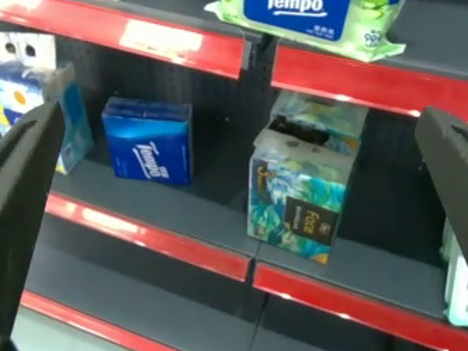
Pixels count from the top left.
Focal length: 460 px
The teal floral carton at (336, 118) reaches the small blue box at (148, 125) after moving, by the camera's directions, 29.0 cm to the left, 0.7 cm down and 10.1 cm forward.
Since the small blue box at (148, 125) won't move, the teal box at (301, 170) must go to the left in the image to meet it.
